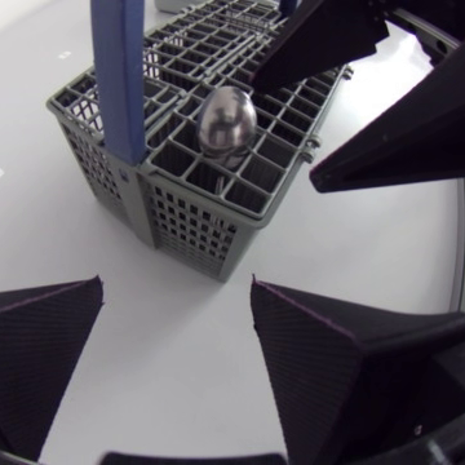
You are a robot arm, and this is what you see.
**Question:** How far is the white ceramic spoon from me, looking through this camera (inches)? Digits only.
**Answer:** not in this picture

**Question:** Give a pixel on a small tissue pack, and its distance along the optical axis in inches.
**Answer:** not visible

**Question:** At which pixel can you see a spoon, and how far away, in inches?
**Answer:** column 227, row 119, 4.7 inches

